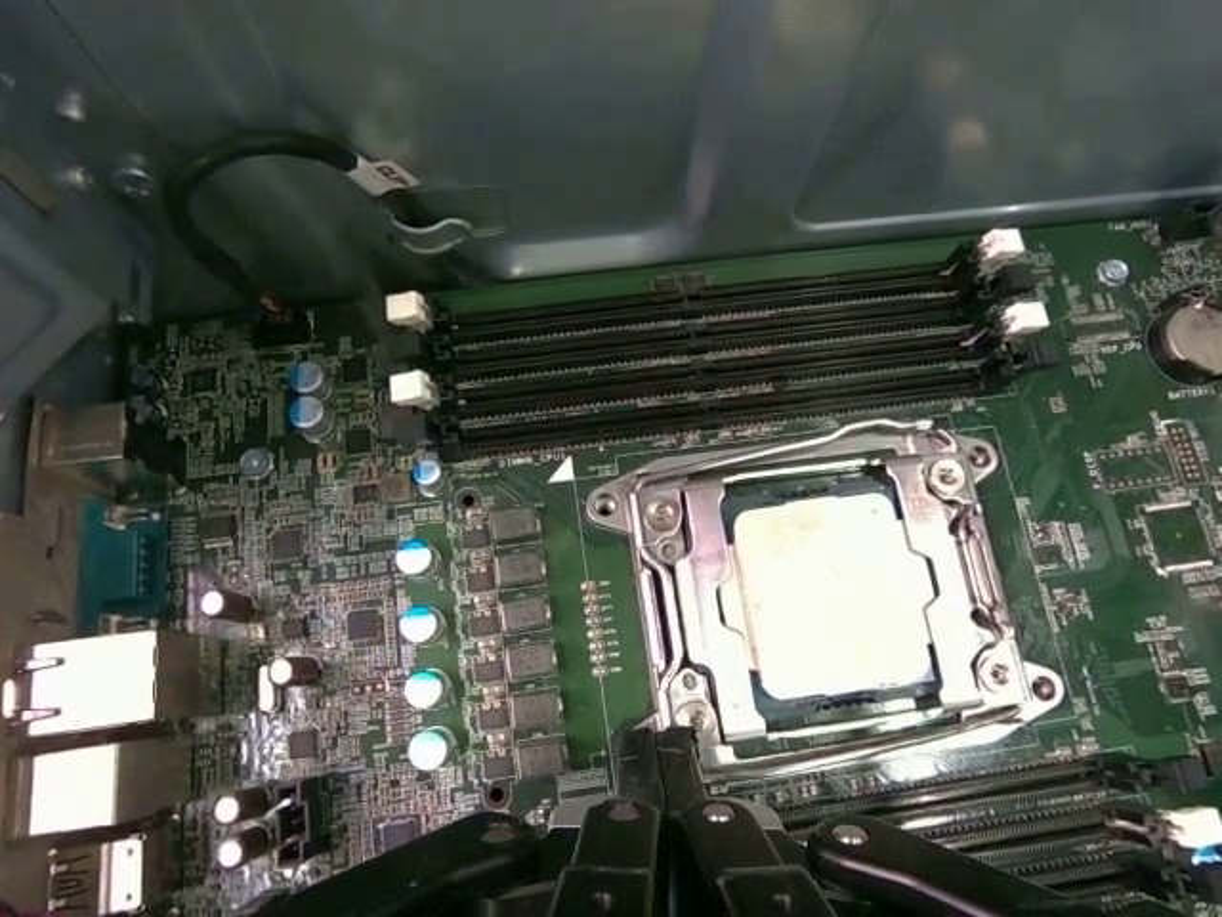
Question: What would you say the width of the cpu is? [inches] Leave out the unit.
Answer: 1.8

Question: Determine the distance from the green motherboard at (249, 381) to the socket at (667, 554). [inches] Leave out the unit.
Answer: 4.4

